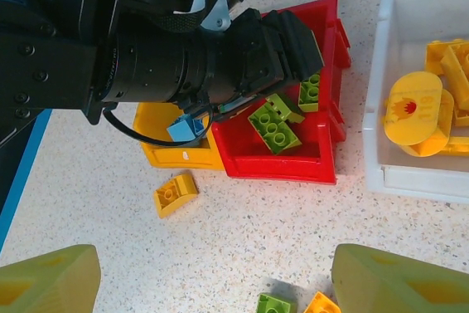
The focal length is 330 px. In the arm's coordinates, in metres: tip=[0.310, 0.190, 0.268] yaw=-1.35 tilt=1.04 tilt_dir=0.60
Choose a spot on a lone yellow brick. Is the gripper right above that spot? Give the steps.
Lone yellow brick: at (174, 192)
Where the gripper would land: (367, 288)
Offset right in the picture ≈ -0.209 m
Offset up in the picture ≈ 0.121 m
Picture right, in the arm's axes = (cos(yaw), sin(yaw)) = (cos(-1.35), sin(-1.35)) = (0.219, -0.976)
Picture up, in the arm's axes = (-sin(yaw), cos(yaw)) = (0.976, 0.219)
Move = offset right × picture right + offset up × picture up = -0.209 × (0.219, -0.976) + 0.121 × (0.976, 0.219) = (0.072, 0.230) m
New position = tip + move = (0.310, 0.190) + (0.072, 0.230) = (0.382, 0.420) m
Distance to move = √(0.072² + 0.230²) = 0.241 m
Lined up (within 0.02 m)? 0.241 ≥ 0.02, so no
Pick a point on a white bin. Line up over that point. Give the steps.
White bin: at (408, 178)
Where the gripper would land: (367, 288)
Offset right in the picture ≈ 0.055 m
Offset up in the picture ≈ 0.079 m
Picture right, in the arm's axes = (cos(yaw), sin(yaw)) = (cos(-1.35), sin(-1.35)) = (0.219, -0.976)
Picture up, in the arm's axes = (-sin(yaw), cos(yaw)) = (0.976, 0.219)
Move = offset right × picture right + offset up × picture up = 0.055 × (0.219, -0.976) + 0.079 × (0.976, 0.219) = (0.089, -0.036) m
New position = tip + move = (0.310, 0.190) + (0.089, -0.036) = (0.399, 0.154) m
Distance to move = √(0.089² + (-0.036)²) = 0.096 m
Lined up before moving (within 0.02 m)? 0.096 ≥ 0.02, so no
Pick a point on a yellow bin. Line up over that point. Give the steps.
Yellow bin: at (180, 154)
Where the gripper would land: (367, 288)
Offset right in the picture ≈ -0.179 m
Offset up in the picture ≈ 0.157 m
Picture right, in the arm's axes = (cos(yaw), sin(yaw)) = (cos(-1.35), sin(-1.35)) = (0.219, -0.976)
Picture up, in the arm's axes = (-sin(yaw), cos(yaw)) = (0.976, 0.219)
Move = offset right × picture right + offset up × picture up = -0.179 × (0.219, -0.976) + 0.157 × (0.976, 0.219) = (0.114, 0.209) m
New position = tip + move = (0.310, 0.190) + (0.114, 0.209) = (0.424, 0.399) m
Distance to move = √(0.114² + 0.209²) = 0.238 m
Lined up before moving (within 0.02 m)? 0.238 ≥ 0.02, so no
